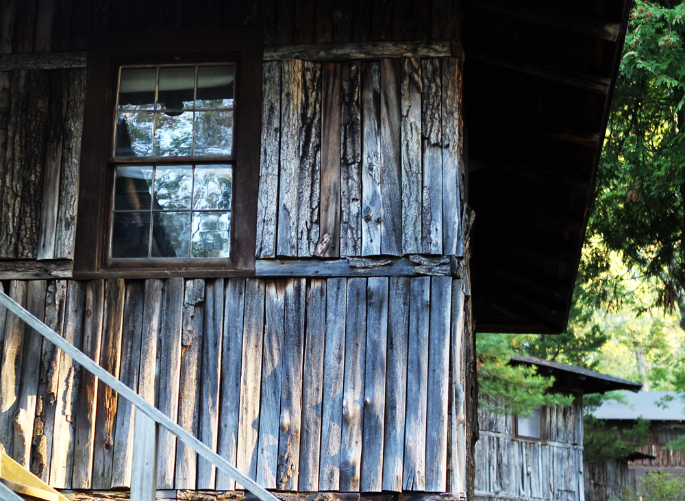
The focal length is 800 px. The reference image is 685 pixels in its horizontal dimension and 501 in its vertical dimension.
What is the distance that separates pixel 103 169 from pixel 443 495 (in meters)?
3.35

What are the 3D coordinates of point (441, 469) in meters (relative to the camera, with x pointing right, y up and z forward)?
(0.63, -1.39, 5.06)

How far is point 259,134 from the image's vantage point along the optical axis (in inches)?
230

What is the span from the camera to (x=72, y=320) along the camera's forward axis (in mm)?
5660

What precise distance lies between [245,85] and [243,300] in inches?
63.6

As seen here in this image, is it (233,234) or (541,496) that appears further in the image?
(541,496)

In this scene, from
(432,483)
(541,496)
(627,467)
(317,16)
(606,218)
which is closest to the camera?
(432,483)

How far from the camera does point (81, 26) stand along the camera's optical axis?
618 cm

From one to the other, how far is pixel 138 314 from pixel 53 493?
1.47 metres

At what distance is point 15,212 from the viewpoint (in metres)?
5.91

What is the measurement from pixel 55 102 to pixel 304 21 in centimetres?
198

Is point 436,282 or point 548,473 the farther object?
point 548,473

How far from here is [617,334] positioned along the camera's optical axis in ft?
146

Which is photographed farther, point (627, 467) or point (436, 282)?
point (627, 467)

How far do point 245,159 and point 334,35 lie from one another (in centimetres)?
112

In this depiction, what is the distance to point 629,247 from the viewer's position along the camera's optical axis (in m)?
14.4

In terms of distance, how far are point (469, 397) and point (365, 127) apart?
3.22 metres

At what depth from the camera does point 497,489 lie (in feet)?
66.3

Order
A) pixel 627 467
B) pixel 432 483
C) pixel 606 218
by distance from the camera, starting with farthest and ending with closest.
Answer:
pixel 627 467 → pixel 606 218 → pixel 432 483

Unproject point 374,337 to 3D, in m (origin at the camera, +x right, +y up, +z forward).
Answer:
(0.21, -0.58, 5.34)

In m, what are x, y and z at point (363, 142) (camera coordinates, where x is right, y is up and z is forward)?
(0.15, 0.77, 5.68)

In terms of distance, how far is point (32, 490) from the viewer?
14.1 feet

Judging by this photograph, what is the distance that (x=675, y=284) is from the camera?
14.6 metres
